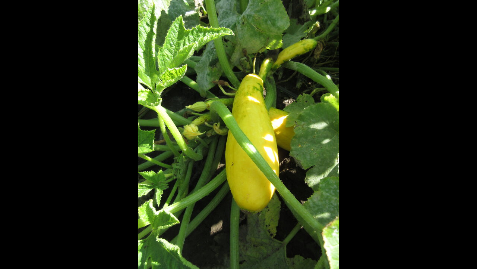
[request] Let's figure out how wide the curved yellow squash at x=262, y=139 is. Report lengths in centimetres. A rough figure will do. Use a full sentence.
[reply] The true width of the curved yellow squash at x=262, y=139 is 9 centimetres.
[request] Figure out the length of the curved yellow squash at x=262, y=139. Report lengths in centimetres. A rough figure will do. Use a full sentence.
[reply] In the real world, the longest dimension of the curved yellow squash at x=262, y=139 is about 23 centimetres.
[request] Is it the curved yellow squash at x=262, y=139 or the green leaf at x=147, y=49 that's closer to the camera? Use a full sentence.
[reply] Looking at the curved yellow squash at x=262, y=139 and the green leaf at x=147, y=49, what sits nearer the lens is the green leaf.
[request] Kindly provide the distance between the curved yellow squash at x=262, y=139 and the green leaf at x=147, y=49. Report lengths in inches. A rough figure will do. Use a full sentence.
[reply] The real-world distance between the curved yellow squash at x=262, y=139 and the green leaf at x=147, y=49 is approximately 10 inches.
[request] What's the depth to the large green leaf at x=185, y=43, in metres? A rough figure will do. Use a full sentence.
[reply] The large green leaf at x=185, y=43 is at a depth of 0.51 metres.
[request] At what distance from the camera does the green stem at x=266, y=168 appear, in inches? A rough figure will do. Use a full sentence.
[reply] The distance between the lens and the green stem at x=266, y=168 is 21 inches.
